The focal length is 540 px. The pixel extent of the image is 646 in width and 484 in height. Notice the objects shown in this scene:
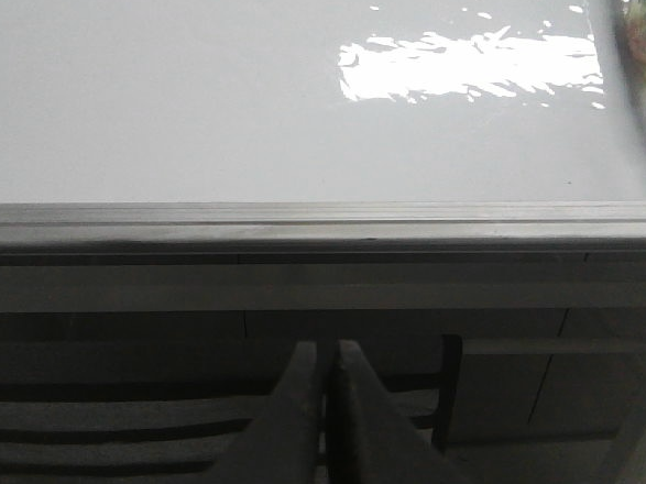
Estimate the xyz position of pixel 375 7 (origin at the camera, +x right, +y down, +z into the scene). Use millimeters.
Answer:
(26, -115, 264)

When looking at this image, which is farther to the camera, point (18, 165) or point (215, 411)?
point (215, 411)

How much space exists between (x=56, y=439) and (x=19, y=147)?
9.41 inches

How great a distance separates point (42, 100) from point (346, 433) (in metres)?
0.24

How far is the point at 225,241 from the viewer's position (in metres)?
0.24

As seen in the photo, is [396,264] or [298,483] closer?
[298,483]

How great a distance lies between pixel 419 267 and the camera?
253 mm

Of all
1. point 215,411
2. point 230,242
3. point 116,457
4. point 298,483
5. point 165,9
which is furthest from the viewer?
point 116,457

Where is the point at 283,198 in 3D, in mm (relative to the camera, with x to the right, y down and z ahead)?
(-18, -20, 252)

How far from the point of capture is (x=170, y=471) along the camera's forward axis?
0.43 metres

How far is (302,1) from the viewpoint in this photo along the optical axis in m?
0.27

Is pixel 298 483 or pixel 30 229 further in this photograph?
pixel 30 229

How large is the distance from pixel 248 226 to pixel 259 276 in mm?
26

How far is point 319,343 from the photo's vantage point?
334mm

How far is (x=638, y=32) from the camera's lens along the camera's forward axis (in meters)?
0.26

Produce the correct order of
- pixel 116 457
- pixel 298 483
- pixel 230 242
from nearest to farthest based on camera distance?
pixel 298 483 < pixel 230 242 < pixel 116 457

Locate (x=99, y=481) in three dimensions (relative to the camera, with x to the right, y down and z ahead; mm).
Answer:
(-176, 188, 439)

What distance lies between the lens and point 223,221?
249 mm

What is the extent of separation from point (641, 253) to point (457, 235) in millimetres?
83

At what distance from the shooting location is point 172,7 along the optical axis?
266 mm

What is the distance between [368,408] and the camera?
86 mm

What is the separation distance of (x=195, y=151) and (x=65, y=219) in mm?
66

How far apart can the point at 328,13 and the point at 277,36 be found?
0.03m
